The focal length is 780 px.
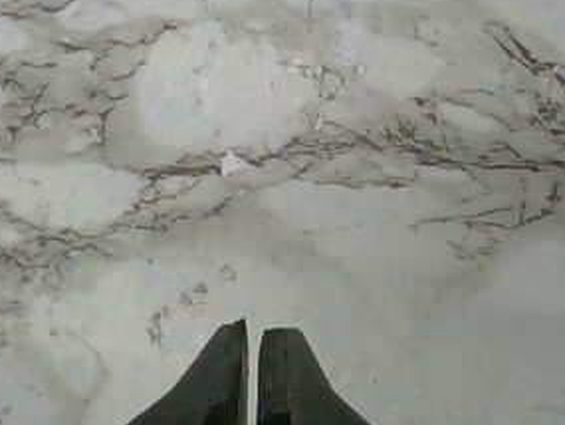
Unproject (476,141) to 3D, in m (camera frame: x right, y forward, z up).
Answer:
(0.058, 0.232, 0.021)

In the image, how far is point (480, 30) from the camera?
23.0 centimetres

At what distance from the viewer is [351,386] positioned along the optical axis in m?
0.252

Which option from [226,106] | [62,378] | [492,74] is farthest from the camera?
[62,378]

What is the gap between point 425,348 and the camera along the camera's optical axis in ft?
0.794

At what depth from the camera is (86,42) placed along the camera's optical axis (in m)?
0.283

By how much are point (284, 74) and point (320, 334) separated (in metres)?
0.085

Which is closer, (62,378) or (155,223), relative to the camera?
(155,223)

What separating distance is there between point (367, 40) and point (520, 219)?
0.235ft

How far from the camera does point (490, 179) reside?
23.2 cm

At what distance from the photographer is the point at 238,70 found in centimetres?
26.1

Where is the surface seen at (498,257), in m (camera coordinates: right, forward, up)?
(0.064, 0.232, -0.013)

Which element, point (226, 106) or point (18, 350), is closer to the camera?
point (226, 106)

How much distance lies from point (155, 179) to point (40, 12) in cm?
7.7

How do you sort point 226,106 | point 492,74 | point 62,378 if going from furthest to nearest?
point 62,378 → point 226,106 → point 492,74

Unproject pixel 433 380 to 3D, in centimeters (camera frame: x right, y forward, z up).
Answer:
(4.7, 24.2, -5.2)

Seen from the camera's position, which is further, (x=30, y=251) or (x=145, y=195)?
(x=30, y=251)

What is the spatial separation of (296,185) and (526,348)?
8.8cm

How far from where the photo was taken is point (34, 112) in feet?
0.964

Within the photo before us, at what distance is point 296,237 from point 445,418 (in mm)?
74

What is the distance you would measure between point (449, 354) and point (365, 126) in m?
0.075

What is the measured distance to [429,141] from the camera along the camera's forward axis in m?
0.238

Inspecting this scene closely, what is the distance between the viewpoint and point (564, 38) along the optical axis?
22.1cm
